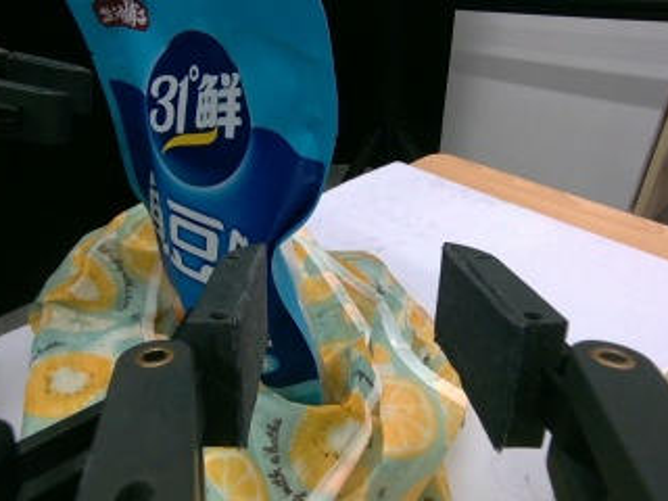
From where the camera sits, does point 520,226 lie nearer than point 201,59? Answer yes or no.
No.
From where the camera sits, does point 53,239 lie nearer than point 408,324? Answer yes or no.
No.
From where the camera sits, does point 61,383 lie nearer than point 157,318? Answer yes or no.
Yes.
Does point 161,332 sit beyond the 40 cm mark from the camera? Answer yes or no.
No.
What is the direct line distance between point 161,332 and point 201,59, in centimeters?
About 20.0 cm.
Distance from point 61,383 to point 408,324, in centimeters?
About 19.4 cm.
